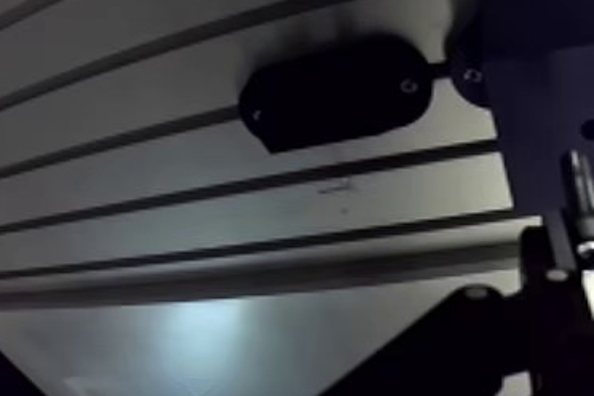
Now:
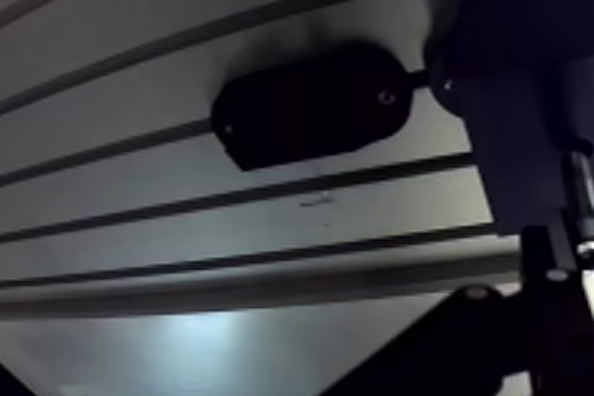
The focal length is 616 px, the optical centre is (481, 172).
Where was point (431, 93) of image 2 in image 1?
[452, 83]
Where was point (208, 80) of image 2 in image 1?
[237, 68]
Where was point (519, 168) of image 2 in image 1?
[537, 146]
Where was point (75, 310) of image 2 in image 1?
[87, 299]
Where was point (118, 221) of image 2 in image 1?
[137, 208]
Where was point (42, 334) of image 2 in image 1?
[51, 324]
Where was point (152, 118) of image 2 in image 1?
[179, 105]
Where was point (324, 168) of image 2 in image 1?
[345, 155]
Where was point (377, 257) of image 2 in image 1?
[391, 244]
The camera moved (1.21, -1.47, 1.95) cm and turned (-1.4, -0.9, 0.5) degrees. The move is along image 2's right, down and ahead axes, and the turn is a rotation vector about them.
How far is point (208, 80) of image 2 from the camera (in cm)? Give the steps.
Same point in image 1: (237, 68)
Lens distortion: too large to triangulate
Depth by eye: about 28.0 cm
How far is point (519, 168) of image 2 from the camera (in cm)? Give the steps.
Same point in image 1: (537, 146)
Lens distortion: small
With the camera's turn undone = (537, 146) rotated by (1.4, 0.9, -0.5) degrees = (547, 130)
Shift in y = 130 - 168 = -38 px
Pixels from centre = 130 - 172 = -42 px
Depth = (focal length * move down - pixels from centre * move ahead) / shift = (616 * (-1.47) - (-42) * 1.95) / (-38) = (-905.52 - (-81.9)) / (-38) = -823.62 / (-38) = 21.7 cm
